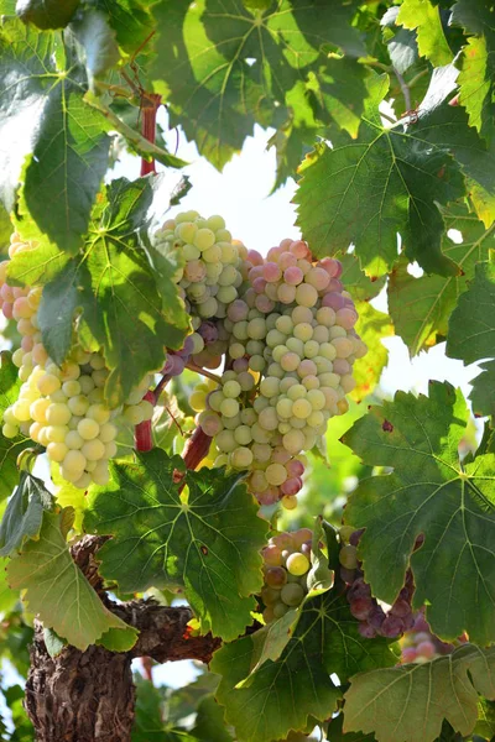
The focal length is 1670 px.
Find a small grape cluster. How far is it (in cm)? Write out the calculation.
Position in the image: (282, 369)
Edges: (260, 502), (307, 245)
Span in the image = sqrt((307 - 260)^2 + (502 - 245)^2) = 261 px
Real span: about 17.5 cm
Distance = focal length * real span / span in the image = 1670 * 17.5 / 261 = 112.0 cm
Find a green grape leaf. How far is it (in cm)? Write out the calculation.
Position in the image: (110, 291)
Edges: (108, 187), (120, 402)
Span in the image = sqrt((120 - 108)^2 + (402 - 187)^2) = 215 px
Real span: about 13.5 cm
Distance = focal length * real span / span in the image = 1670 * 13.5 / 215 = 104.9 cm
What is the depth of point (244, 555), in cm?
112.1
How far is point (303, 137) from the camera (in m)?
1.028
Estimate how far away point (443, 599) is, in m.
1.099
